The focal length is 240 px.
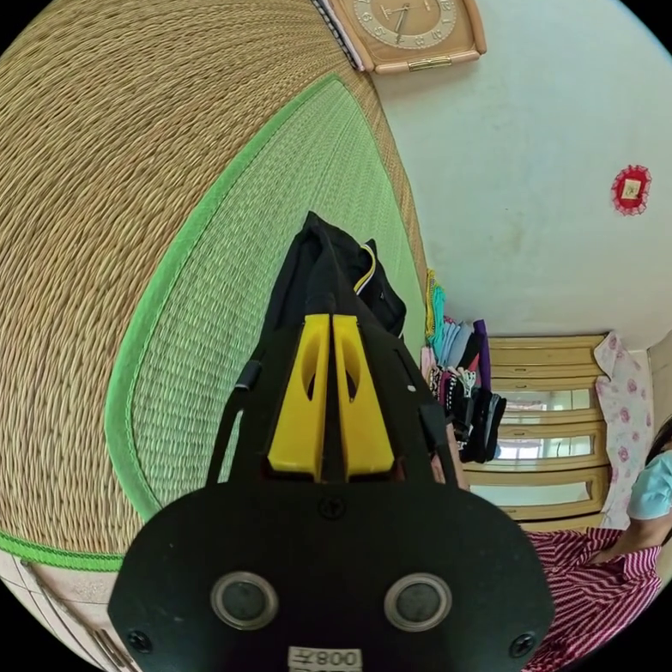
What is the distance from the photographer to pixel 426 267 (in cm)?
100.7

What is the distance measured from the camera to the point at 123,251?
2.81 inches

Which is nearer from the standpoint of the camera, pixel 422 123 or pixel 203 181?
pixel 203 181

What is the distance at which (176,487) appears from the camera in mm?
84

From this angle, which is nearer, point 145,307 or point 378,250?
point 145,307

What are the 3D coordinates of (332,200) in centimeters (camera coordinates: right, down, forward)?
(-0.3, -14.8, 23.7)

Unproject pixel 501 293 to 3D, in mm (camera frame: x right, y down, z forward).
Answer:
(849, -211, 1050)

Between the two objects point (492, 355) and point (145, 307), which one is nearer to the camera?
point (145, 307)

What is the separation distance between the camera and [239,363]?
5.22 inches

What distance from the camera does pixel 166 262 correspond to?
0.294 feet

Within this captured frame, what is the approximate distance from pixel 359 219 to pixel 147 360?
12.09 inches

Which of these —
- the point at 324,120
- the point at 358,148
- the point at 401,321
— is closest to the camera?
the point at 324,120

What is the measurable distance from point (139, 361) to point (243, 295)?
0.234 feet

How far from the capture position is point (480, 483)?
1.159 meters

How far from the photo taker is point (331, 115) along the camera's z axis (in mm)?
227

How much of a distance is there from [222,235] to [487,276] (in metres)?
1.176

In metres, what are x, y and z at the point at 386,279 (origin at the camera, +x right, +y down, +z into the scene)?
(0.085, -0.095, 0.390)

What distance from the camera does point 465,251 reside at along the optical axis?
2.861 ft

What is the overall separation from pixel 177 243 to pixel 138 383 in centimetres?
6.6

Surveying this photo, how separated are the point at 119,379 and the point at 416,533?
0.364ft

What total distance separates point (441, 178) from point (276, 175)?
0.692 metres

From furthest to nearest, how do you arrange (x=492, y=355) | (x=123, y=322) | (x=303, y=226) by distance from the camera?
(x=492, y=355) → (x=303, y=226) → (x=123, y=322)

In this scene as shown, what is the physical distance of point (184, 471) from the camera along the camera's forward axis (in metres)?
0.091
